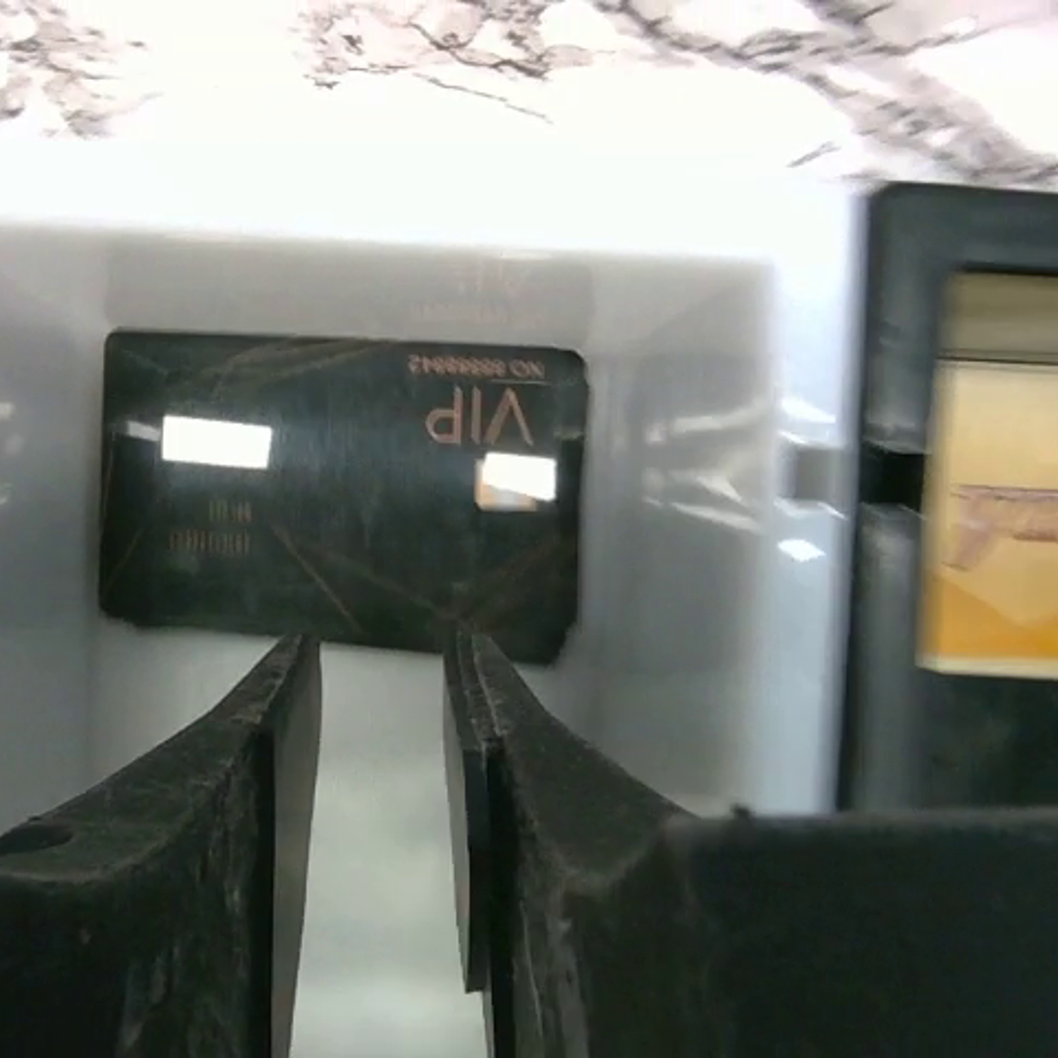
Question: Which image half, right or left, should the arm drop a lid in so it is on the other side from the black card at 342,492?
Answer: right

Question: If something struck the black card at 342,492 on its right as seen in the photo, would the black card at 342,492 move toward the edge or the middle of the frame?
Answer: the edge

